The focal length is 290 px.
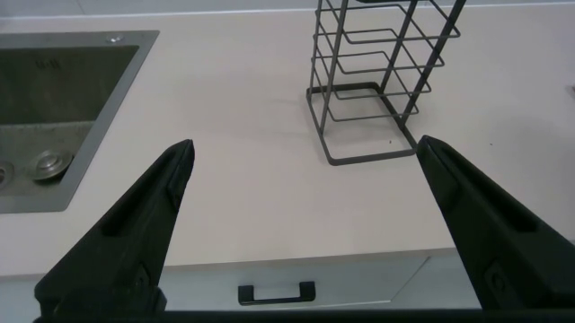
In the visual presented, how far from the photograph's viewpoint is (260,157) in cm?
36.1

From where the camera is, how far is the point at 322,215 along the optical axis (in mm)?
305

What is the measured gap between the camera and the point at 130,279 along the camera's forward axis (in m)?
0.07

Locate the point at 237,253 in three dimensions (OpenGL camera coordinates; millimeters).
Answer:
(-47, -86, -276)

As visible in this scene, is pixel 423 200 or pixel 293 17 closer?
pixel 423 200

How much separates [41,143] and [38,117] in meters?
0.07

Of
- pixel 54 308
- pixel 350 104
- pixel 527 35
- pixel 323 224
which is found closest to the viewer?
pixel 54 308

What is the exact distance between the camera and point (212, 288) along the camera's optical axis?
334mm

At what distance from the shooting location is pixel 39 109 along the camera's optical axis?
0.61 metres

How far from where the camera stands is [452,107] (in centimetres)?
44.1

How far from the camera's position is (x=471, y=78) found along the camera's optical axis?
1.642 ft

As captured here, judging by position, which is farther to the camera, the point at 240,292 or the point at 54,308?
the point at 240,292

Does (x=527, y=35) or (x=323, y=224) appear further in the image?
(x=527, y=35)

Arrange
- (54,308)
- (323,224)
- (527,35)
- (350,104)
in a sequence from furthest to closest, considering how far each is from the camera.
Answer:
(527,35), (350,104), (323,224), (54,308)

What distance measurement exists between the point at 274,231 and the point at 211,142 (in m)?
0.15

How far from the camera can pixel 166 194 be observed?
0.10m

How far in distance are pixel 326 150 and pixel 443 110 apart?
20.8 centimetres

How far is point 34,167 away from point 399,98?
67.0cm

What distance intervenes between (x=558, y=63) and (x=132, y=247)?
29.72 inches

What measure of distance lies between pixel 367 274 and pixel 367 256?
0.08 metres

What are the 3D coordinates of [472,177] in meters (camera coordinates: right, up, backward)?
(0.061, -0.005, -0.096)

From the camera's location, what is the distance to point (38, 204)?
31.0cm

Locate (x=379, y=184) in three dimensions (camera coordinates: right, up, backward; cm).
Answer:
(10.6, -2.4, -33.5)
